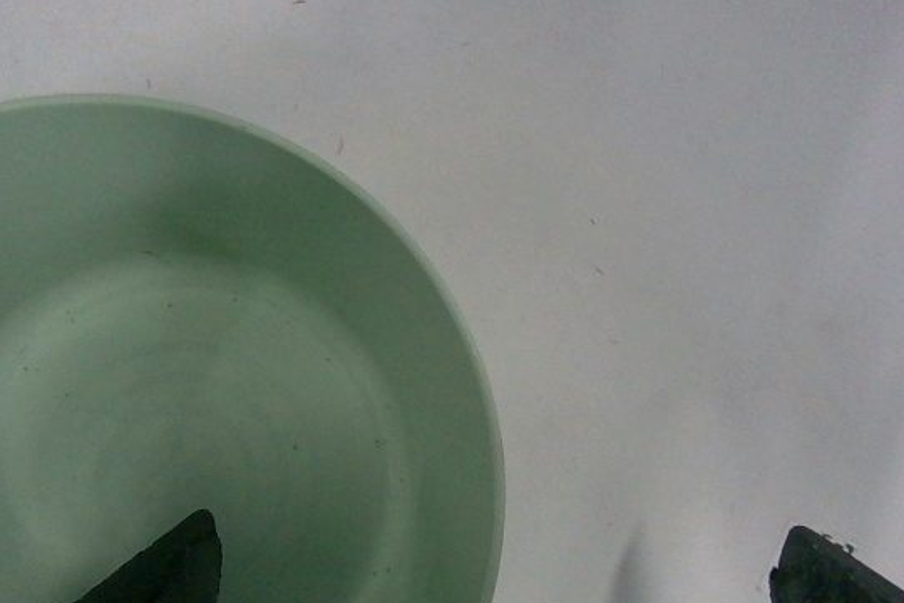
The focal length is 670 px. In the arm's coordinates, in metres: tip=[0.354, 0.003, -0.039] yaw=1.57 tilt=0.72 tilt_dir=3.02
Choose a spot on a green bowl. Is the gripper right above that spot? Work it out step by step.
Green bowl: pixel (156, 317)
Going straight down, the gripper lands at: (500, 537)
Offset right in the image ~ -0.065 m
Offset up in the image ~ 0.042 m
Image right, in the arm's axes = (cos(yaw), sin(yaw)) = (cos(1.57), sin(1.57)) = (0.001, 1.000)
Image up, in the arm's axes = (-sin(yaw), cos(yaw)) = (-1.000, 0.001)
Move = offset right * image right + offset up * image up = -0.065 * (0.001, 1.000) + 0.042 * (-1.000, 0.001) = (-0.042, -0.065) m
Goal = tip + move = (0.354, 0.003) + (-0.042, -0.065) = (0.312, -0.062) m
Length of the move = sqrt((-0.042)**2 + (-0.065)**2) = 0.077 m
Lined up (within 0.02 m)? 0.077 >= 0.02, so no
